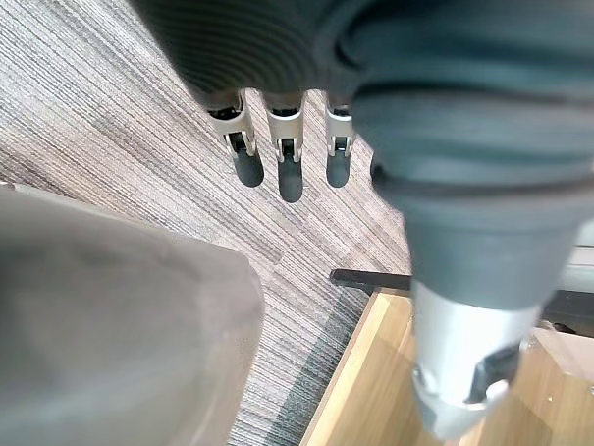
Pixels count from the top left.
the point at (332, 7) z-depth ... 1.8 inches
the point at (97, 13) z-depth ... 14.5 inches
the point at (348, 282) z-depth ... 19.2 inches
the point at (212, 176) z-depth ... 16.8 inches
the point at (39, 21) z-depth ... 13.4 inches
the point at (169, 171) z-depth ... 15.7 inches
